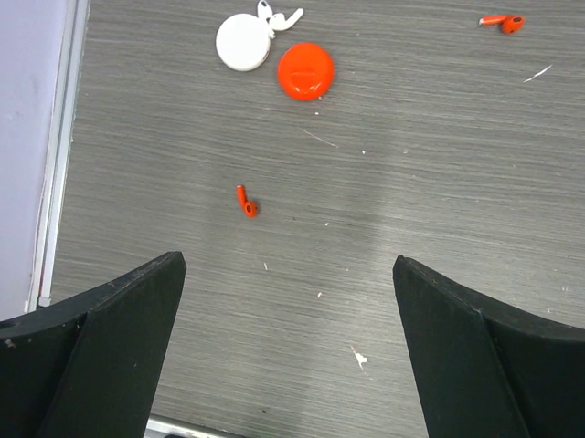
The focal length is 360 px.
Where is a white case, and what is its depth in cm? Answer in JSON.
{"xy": [244, 43], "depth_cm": 31.5}
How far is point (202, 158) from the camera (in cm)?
34.1
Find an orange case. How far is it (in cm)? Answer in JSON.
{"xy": [303, 69], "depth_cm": 30.6}
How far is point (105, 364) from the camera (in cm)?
8.6
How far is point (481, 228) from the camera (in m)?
0.310
